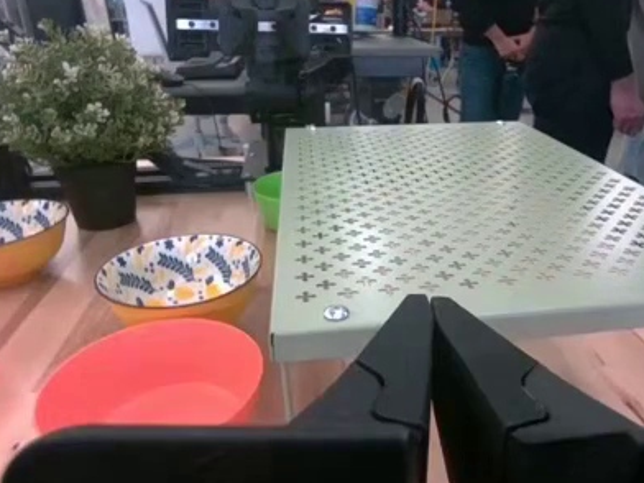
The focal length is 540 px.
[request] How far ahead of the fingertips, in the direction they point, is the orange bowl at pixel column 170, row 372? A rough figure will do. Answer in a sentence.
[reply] The axial distance from the jaws to the orange bowl at pixel column 170, row 372 is 20 cm.
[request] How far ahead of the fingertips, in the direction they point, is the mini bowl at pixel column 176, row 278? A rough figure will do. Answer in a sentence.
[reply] The axial distance from the jaws to the mini bowl at pixel column 176, row 278 is 31 cm.
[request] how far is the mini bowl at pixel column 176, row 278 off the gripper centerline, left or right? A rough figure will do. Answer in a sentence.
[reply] To line the gripper up with the mini bowl at pixel column 176, row 278, it needs to move 18 cm left.
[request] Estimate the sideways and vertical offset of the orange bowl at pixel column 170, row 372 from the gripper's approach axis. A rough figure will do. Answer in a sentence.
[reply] To line the gripper up with the orange bowl at pixel column 170, row 372 in its own frame, it should move 15 cm left and 15 cm down.
